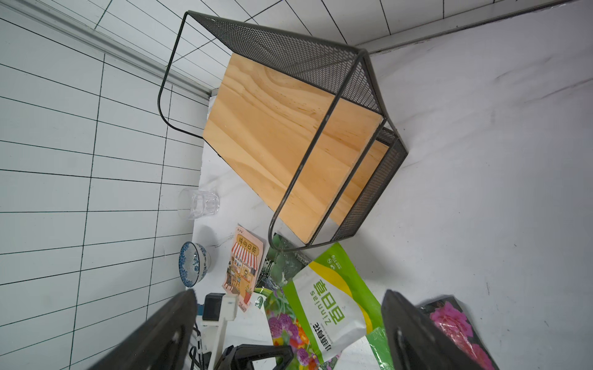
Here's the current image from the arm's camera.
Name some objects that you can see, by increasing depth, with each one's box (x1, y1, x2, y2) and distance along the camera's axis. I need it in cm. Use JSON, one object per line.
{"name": "orange illustrated packet", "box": [222, 226, 264, 312], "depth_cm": 51.9}
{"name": "clear glass cup", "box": [178, 188, 219, 220], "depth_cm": 57.2}

